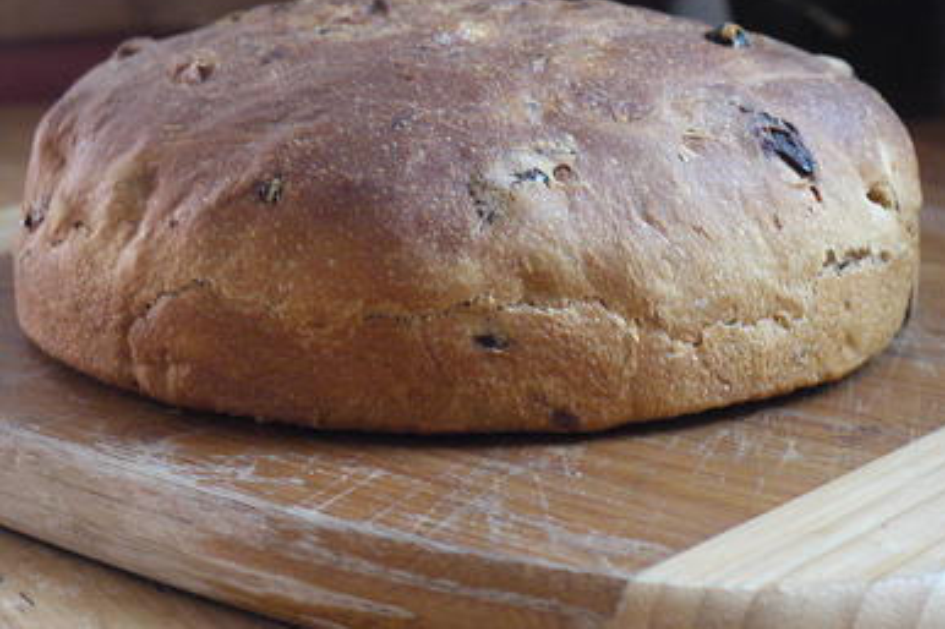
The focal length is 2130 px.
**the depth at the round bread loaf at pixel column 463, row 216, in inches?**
Around 19 in.

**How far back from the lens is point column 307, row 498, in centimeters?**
Around 46 cm.

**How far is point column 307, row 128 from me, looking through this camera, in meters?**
Around 0.50 m.

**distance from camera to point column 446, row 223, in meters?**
Around 0.49 m.

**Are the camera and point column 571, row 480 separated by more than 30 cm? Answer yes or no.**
Yes.

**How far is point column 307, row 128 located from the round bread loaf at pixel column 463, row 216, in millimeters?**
Around 45 mm.

